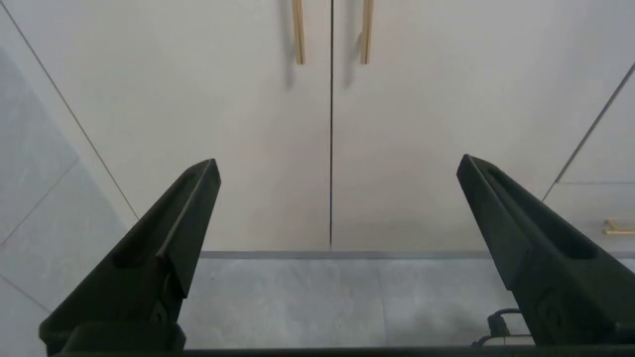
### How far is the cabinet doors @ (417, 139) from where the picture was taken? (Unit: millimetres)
In camera coordinates, the cabinet doors @ (417, 139) has a depth of 480 mm.

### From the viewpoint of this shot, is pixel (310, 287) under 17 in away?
no

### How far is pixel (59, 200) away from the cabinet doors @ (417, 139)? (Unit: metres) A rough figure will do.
From pixel (59, 200) to the cabinet doors @ (417, 139) it is 0.55 m.

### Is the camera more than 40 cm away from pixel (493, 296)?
yes

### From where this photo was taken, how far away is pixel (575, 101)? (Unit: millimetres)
The depth of pixel (575, 101) is 440 mm.

